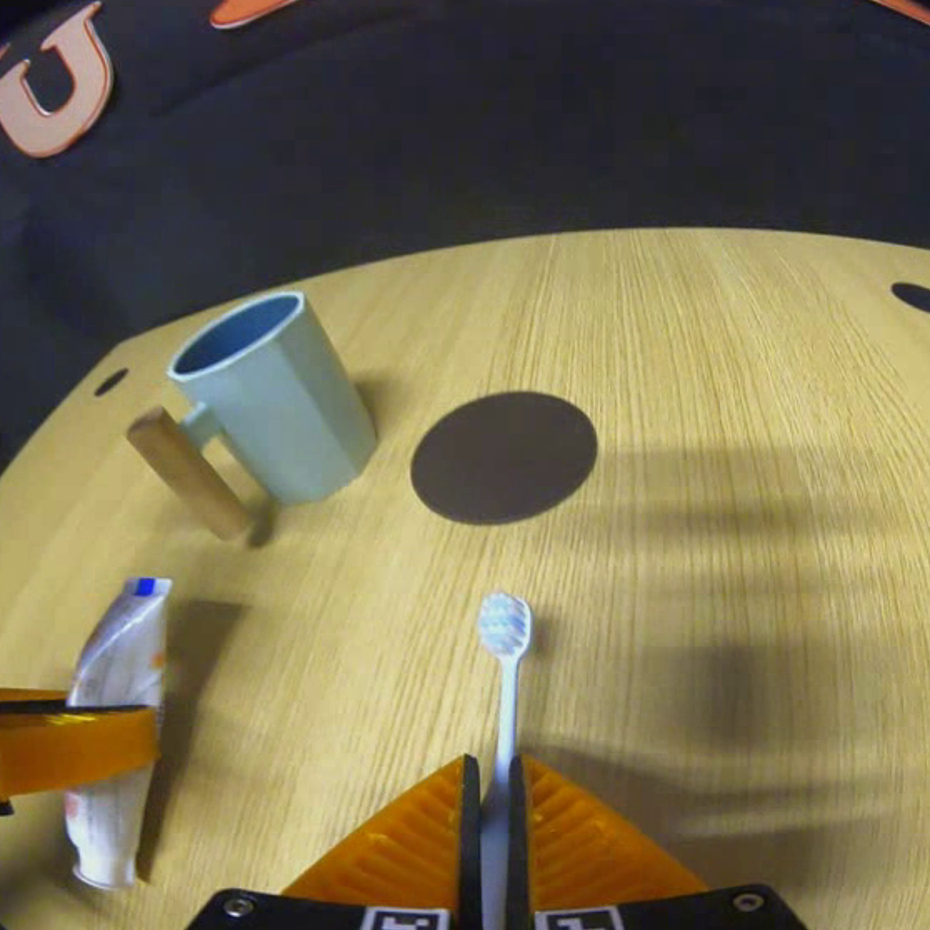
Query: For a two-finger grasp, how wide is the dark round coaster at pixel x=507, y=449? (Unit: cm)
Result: 8.8
